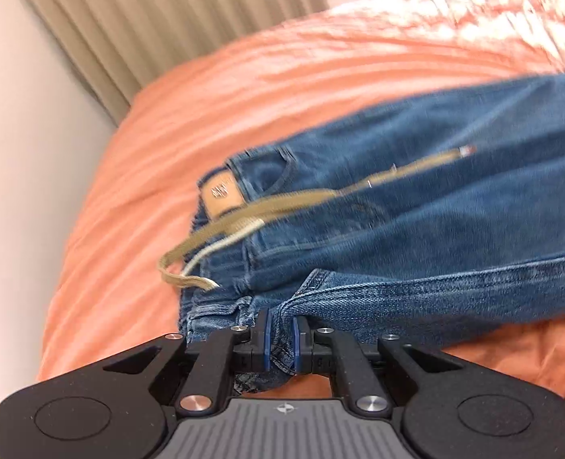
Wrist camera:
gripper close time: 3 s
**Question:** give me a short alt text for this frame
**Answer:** Gripper over jeans on a bed

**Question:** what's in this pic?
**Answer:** A black gripper is reaching toward a pair of blue jeans with a tan strap on top, laid on an orange cover.

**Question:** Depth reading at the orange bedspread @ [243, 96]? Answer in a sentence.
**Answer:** It's 0.581m away.

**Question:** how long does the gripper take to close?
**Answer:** The gripper takes 3 s to close.

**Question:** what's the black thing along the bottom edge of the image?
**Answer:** a two-fingered gripper

